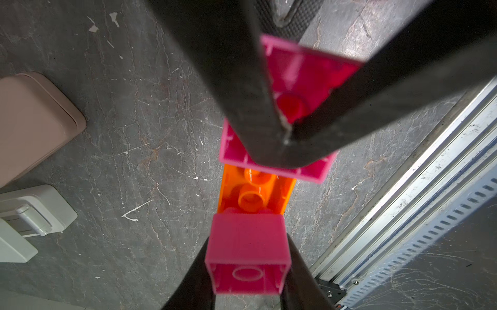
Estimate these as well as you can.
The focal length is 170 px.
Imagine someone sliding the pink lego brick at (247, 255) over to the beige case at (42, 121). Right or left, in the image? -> Left
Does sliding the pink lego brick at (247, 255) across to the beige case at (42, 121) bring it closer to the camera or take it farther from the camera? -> Farther
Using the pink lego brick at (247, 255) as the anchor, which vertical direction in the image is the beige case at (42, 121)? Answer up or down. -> Up
